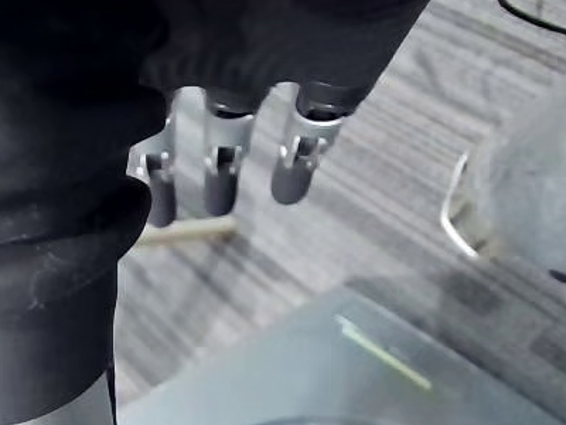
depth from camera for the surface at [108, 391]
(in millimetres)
72 mm
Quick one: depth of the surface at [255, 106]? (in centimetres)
13.4 cm
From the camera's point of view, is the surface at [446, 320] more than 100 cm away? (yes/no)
no
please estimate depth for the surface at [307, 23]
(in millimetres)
78 mm
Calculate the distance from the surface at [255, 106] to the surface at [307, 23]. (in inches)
2.3 in
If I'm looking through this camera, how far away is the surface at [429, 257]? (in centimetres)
59.9 cm
